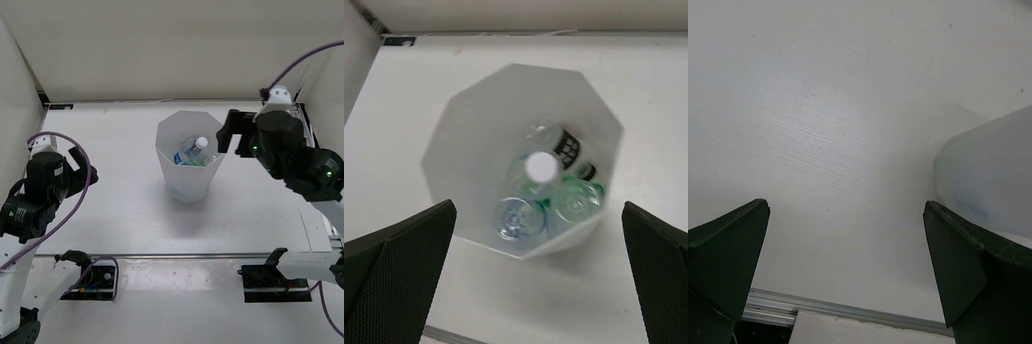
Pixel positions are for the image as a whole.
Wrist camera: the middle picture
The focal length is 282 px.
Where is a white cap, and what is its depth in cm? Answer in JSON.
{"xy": [540, 167], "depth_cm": 29.4}
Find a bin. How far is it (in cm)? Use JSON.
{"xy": [464, 107], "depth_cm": 32.3}
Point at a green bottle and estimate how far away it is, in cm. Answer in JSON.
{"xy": [576, 201], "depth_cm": 36.1}
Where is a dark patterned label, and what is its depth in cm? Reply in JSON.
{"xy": [567, 145], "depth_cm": 38.2}
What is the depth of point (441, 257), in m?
0.133
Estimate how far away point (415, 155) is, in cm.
66.2
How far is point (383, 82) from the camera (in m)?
0.764
